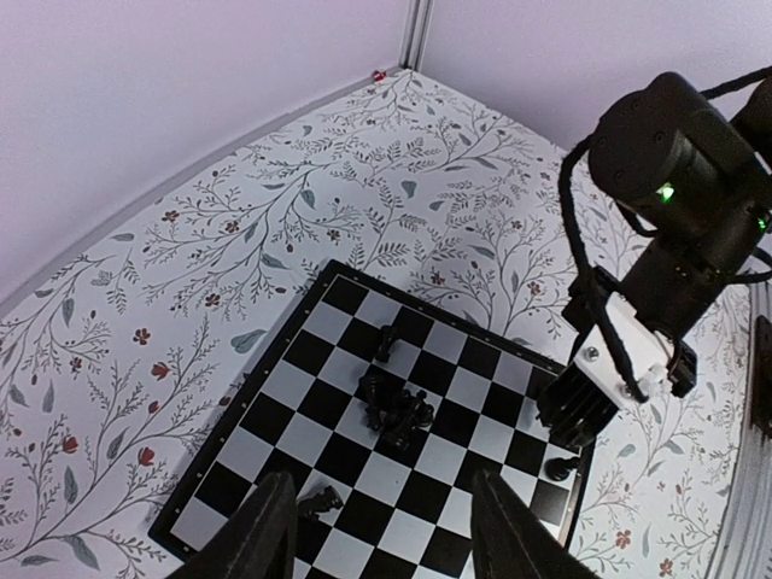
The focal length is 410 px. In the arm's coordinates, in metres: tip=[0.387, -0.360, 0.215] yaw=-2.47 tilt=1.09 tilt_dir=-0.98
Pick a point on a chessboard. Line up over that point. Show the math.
Chessboard: at (296, 419)
Going straight down, the gripper lands at: (344, 526)
Error right in the picture: about -0.037 m
Error up in the picture: about 0.077 m
Picture right, in the arm's axes = (cos(yaw), sin(yaw)) = (cos(-2.47), sin(-2.47)) = (-0.783, -0.622)
Picture up, in the arm's axes = (-sin(yaw), cos(yaw)) = (0.622, -0.783)
Move = error right * picture right + error up * picture up = -0.037 * (-0.783, -0.622) + 0.077 * (0.622, -0.783) = (0.077, -0.037) m
New position = tip + move = (0.387, -0.360) + (0.077, -0.037) = (0.464, -0.397) m
Length of the move = sqrt(0.077^2 + (-0.037)^2) = 0.085 m
Lined up to begin with (within 0.02 m)? 0.085 >= 0.02, so no
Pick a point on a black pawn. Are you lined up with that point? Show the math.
Black pawn: at (559, 469)
Going straight down, the gripper lands at: (344, 526)
Error right in the picture: about 0.164 m
Error up in the picture: about 0.036 m
Picture right, in the arm's axes = (cos(yaw), sin(yaw)) = (cos(-2.47), sin(-2.47)) = (-0.783, -0.622)
Picture up, in the arm's axes = (-sin(yaw), cos(yaw)) = (0.622, -0.783)
Move = error right * picture right + error up * picture up = 0.164 * (-0.783, -0.622) + 0.036 * (0.622, -0.783) = (-0.106, -0.130) m
New position = tip + move = (0.387, -0.360) + (-0.106, -0.130) = (0.281, -0.490) m
Length of the move = sqrt((-0.106)^2 + (-0.130)^2) = 0.168 m
Lined up (within 0.02 m)? 0.168 >= 0.02, so no
